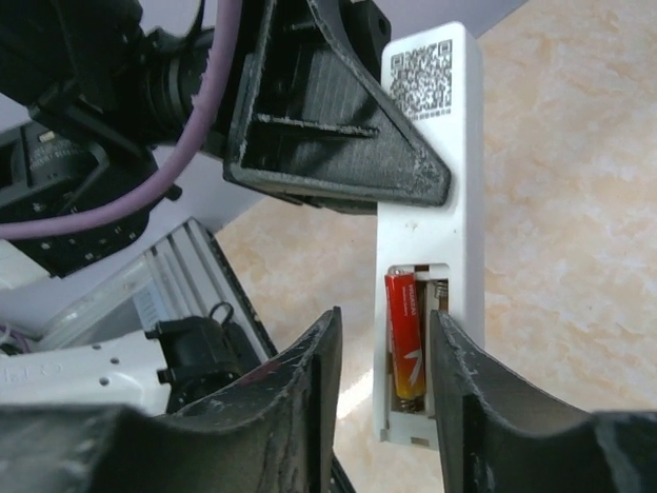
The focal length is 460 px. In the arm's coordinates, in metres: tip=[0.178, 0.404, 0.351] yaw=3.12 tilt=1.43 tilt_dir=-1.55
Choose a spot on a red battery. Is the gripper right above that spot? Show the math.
Red battery: at (409, 371)
Going straight down, the gripper lands at: (389, 323)
Offset right in the image ≈ 0.004 m
Offset up in the image ≈ -0.014 m
Image right, in the arm's axes = (cos(yaw), sin(yaw)) = (cos(3.12), sin(3.12)) = (-1.000, 0.022)
Image up, in the arm's axes = (-sin(yaw), cos(yaw)) = (-0.022, -1.000)
Move = offset right × image right + offset up × image up = 0.004 × (-1.000, 0.022) + (-0.014) × (-0.022, -1.000) = (-0.004, 0.014) m
Target = tip + move = (0.178, 0.404) + (-0.004, 0.014) = (0.174, 0.418) m
Length of the move = √((-0.004)² + 0.014²) = 0.015 m
Lined up (within 0.02 m)? 0.015 < 0.02, so yes
